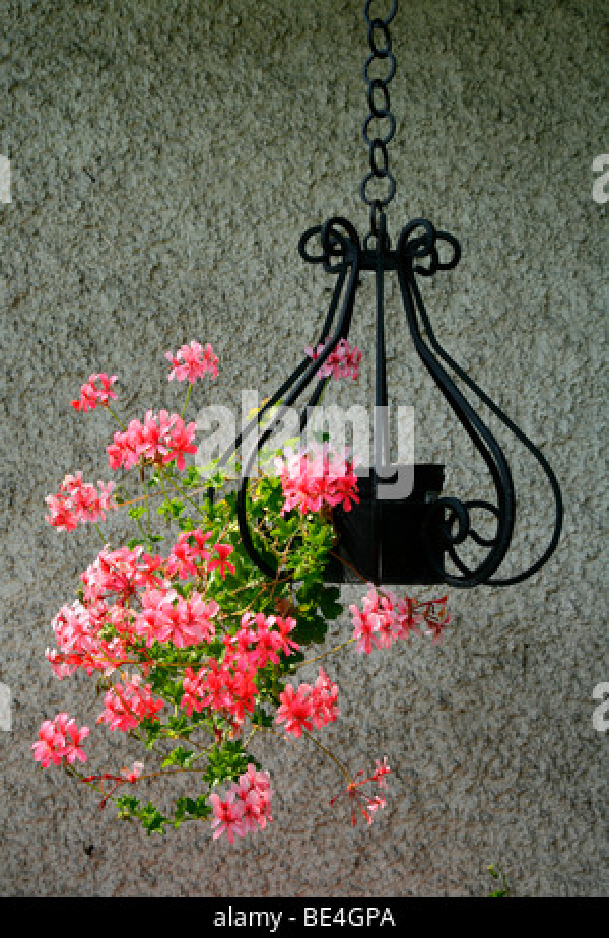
### How much is the distance from the curled iron scroll at column 471, row 427 to the pink geranium flower at column 59, row 742? Give it in meters.
approx. 0.61 m

### Depth of the curled iron scroll at column 471, row 427 from the viewer? Give it in meters.
approx. 1.51 m

### Estimate the distance from the camera to the pink geranium flower at column 59, row 742. Give it in meters.
approx. 1.57 m

### Between the black flower pot at column 390, row 534 and point column 228, row 612, what's the distance? Give it in meters.
approx. 0.24 m

